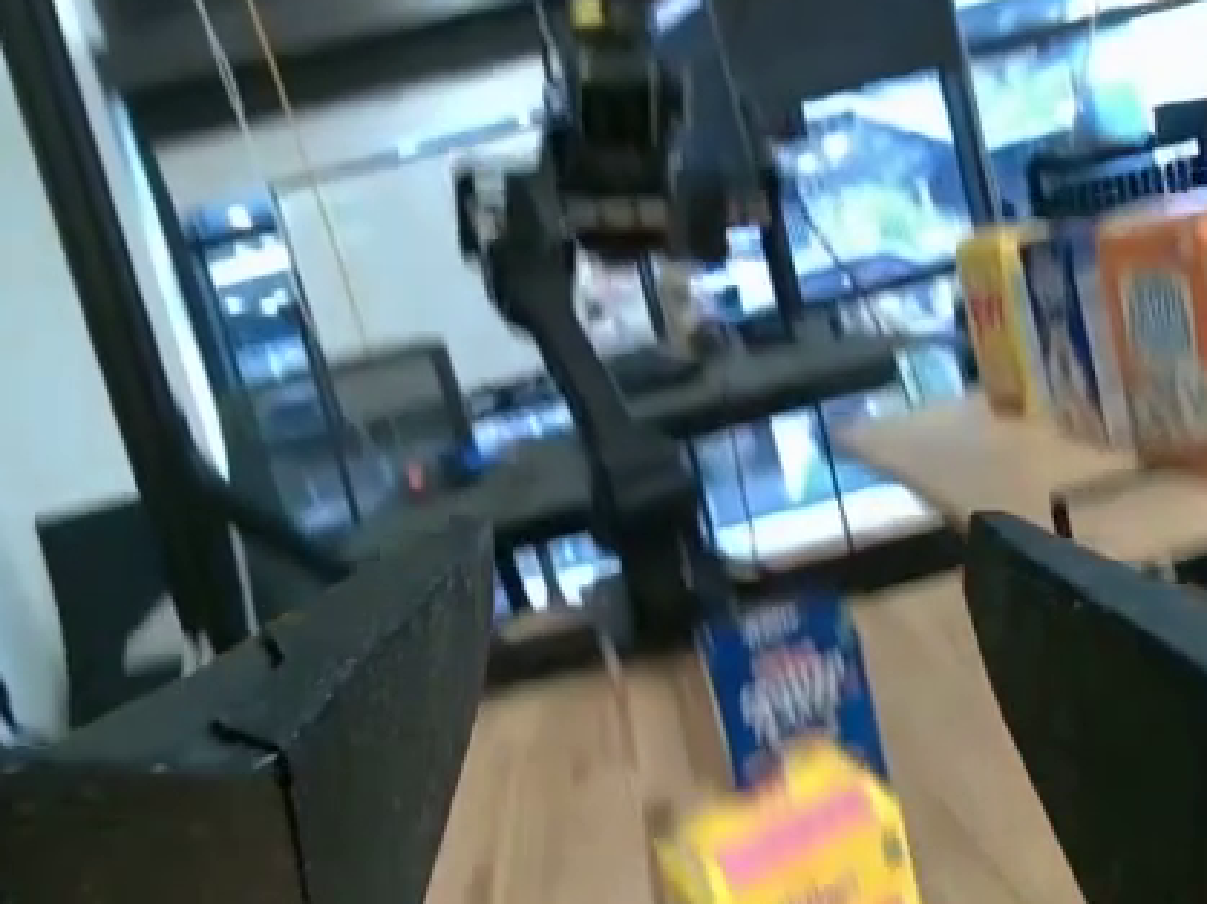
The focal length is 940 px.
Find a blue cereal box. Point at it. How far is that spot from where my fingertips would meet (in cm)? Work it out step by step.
Where the fingertips would meet: pixel (742, 550), depth ≈ 10.9 cm
Blue cereal box: pixel (784, 660), depth ≈ 44.5 cm
Ahead = object depth - fingertip depth = 44.5 - 10.9 = 33.6 cm
Right of the fingertips ≈ 5.3 cm
Down from the fingertips ≈ 11.0 cm
Distance = √(ahead² + right² + down²) = √(33.6² + 5.3² + 11.0²) = 35.7 cm
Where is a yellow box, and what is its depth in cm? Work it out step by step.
Position in the image: (796, 844)
Edge pixels: (684, 823), (900, 823)
Span in the image = 900 - 684 = 216 px
Actual span ≈ 6.9 cm
Distance from the camera = focal length · actual span / span in the image = 940 · 6.9 / 216 = 30.0 cm
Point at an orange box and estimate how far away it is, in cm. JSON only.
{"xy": [1194, 254], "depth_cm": 39.7}
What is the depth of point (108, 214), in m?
0.735
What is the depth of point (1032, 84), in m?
3.790
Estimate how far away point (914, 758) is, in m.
0.532
